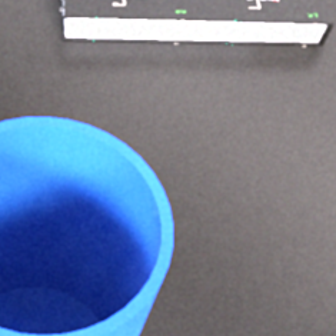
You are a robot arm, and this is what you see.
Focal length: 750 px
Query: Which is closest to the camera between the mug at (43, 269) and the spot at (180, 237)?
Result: The mug at (43, 269)
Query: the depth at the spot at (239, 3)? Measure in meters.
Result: 0.376 m
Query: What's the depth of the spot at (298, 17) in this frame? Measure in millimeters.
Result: 378 mm
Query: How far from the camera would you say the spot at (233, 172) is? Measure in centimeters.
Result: 34.1 cm
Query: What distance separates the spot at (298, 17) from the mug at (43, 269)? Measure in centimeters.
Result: 18.8 cm
